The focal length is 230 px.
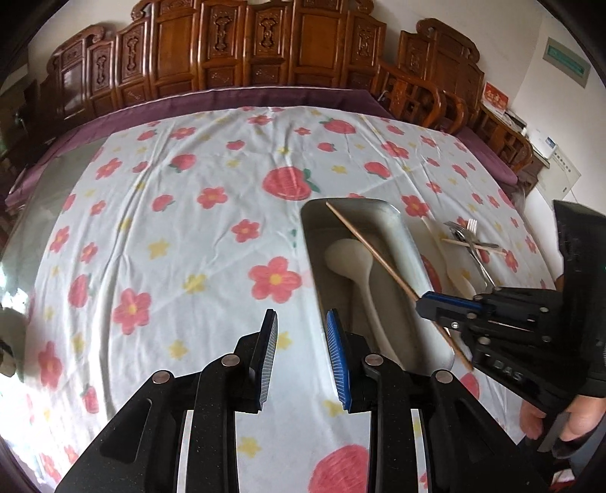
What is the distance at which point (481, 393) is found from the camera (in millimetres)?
195

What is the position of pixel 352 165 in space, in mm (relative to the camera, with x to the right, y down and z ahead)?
(89, -163, 383)

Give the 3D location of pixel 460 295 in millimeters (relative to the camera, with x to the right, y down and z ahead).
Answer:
(221, 53, 268)

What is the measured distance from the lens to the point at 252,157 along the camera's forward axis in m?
0.36

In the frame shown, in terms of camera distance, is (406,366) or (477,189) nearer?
(406,366)

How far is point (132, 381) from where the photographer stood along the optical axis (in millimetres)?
167

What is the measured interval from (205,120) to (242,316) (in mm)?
457

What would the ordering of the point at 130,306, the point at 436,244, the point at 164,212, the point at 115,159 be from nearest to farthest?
the point at 130,306 → the point at 164,212 → the point at 436,244 → the point at 115,159

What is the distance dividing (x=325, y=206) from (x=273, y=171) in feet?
0.46

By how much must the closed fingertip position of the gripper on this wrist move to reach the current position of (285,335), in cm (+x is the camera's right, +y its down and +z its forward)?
(-1.7, 4.1, 9.1)

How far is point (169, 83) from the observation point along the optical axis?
0.77 metres

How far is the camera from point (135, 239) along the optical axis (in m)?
0.25

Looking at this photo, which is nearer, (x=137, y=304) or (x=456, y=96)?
(x=137, y=304)

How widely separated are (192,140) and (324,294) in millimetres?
387

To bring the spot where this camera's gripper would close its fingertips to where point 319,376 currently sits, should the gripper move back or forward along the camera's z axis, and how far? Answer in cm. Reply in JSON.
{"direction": "forward", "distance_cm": 7.3}

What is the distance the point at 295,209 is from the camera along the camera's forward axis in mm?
311

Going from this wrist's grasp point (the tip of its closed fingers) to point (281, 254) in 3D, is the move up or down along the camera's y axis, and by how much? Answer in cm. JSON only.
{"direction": "up", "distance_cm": 3.9}

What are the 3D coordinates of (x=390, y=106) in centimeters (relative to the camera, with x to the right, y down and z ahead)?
(40.8, -70.5, 86.1)

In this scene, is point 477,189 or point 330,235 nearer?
point 330,235

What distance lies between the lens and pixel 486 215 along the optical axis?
38.2 cm

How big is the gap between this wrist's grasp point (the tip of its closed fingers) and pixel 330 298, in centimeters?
12.0

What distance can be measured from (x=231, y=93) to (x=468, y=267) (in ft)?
3.42

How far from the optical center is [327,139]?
16.74 inches

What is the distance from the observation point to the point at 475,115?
1023mm

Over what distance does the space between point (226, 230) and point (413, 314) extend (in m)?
0.25

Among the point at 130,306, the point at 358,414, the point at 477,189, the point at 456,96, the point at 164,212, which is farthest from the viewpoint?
the point at 456,96

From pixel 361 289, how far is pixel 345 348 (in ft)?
0.58
